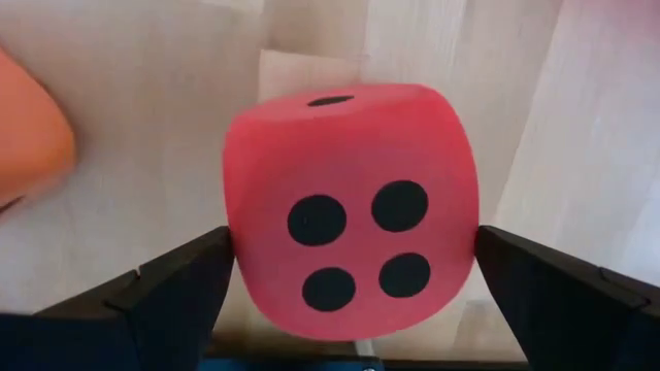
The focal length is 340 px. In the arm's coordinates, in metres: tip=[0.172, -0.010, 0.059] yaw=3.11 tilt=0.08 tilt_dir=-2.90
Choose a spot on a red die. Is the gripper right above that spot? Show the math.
Red die: at (352, 196)
Spot straight below the gripper: (361, 240)
Gap right in the picture ~ -0.005 m
Gap up in the picture ~ 0.020 m
Picture right, in the arm's axes = (cos(yaw), sin(yaw)) = (cos(3.11), sin(3.11)) = (-1.000, 0.032)
Picture up, in the arm's axes = (-sin(yaw), cos(yaw)) = (-0.032, -1.000)
Move = gap right * picture right + gap up * picture up = -0.005 * (-1.000, 0.032) + 0.020 * (-0.032, -1.000) = (0.004, -0.020) m
Goal = tip + move = (0.172, -0.010) + (0.004, -0.020) = (0.176, -0.030) m
Distance to move = sqrt(0.004**2 + (-0.020)**2) = 0.02040 m
Lined up (within 0.02 m)? 0.02040 >= 0.02, so no
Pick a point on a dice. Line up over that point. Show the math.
Dice: at (37, 150)
Spot straight below the gripper: (361, 240)
Gap right in the picture ~ -0.126 m
Gap up in the picture ~ 0.022 m
Picture right, in the arm's axes = (cos(yaw), sin(yaw)) = (cos(3.11), sin(3.11)) = (-1.000, 0.032)
Picture up, in the arm's axes = (-sin(yaw), cos(yaw)) = (-0.032, -1.000)
Move = gap right * picture right + gap up * picture up = -0.126 * (-1.000, 0.032) + 0.022 * (-0.032, -1.000) = (0.125, -0.026) m
Goal = tip + move = (0.172, -0.010) + (0.125, -0.026) = (0.297, -0.036) m
Distance to move = sqrt(0.125**2 + (-0.026)**2) = 0.128 m
Lined up before the move (within 0.02 m)? 0.128 >= 0.02, so no
